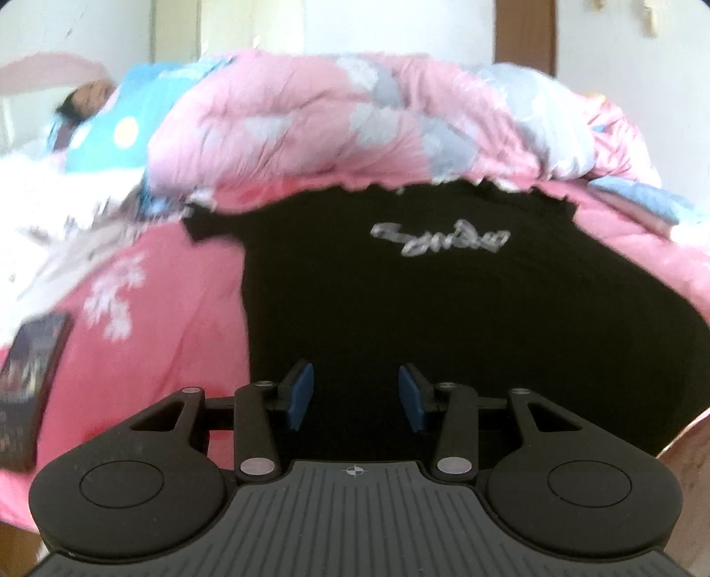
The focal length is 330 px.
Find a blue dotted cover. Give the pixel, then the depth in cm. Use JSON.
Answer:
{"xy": [116, 132], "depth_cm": 43.9}

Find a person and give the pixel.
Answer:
(89, 100)

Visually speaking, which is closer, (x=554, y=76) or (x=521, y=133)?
(x=521, y=133)

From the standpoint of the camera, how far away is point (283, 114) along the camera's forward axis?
20.77 inches

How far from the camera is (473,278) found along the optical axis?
289 millimetres

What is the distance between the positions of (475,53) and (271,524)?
2873 millimetres

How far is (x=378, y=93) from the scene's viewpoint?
0.588 m

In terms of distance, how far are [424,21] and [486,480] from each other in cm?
275.1

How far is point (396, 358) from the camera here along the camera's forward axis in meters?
0.208

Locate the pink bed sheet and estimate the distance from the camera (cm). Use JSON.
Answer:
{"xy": [168, 320], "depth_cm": 23.1}

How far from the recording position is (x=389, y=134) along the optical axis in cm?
53.3

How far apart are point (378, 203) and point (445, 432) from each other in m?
0.415

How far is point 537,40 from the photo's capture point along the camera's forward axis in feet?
4.838

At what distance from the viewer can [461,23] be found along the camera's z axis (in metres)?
1.838

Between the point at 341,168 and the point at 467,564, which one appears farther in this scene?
the point at 341,168

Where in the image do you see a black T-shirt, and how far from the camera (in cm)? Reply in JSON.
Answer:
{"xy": [399, 302], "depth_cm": 25.8}

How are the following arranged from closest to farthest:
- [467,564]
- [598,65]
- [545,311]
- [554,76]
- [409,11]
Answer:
[467,564]
[545,311]
[598,65]
[554,76]
[409,11]

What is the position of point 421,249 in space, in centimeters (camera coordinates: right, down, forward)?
(6.7, -4.5, 33.8)

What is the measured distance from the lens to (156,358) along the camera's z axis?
0.643 ft

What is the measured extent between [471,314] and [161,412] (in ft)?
0.721

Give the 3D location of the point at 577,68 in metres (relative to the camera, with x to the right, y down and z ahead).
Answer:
(1.276, -1.294, 1.267)
